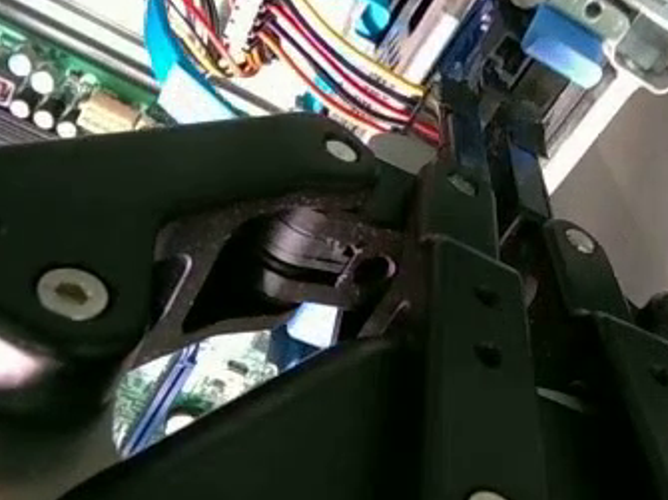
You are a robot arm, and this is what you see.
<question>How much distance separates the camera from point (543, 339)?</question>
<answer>It's roughly 11.1 centimetres from the lens.</answer>
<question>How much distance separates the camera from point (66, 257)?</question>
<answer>It's roughly 7.5 centimetres from the lens.</answer>
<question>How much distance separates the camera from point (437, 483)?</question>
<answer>It's roughly 6.6 centimetres from the lens.</answer>
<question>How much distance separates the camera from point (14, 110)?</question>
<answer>It's roughly 31.6 centimetres from the lens.</answer>
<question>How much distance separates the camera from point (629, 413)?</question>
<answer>It's roughly 8.4 centimetres from the lens.</answer>
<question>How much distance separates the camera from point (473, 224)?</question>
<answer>It's roughly 11.4 centimetres from the lens.</answer>
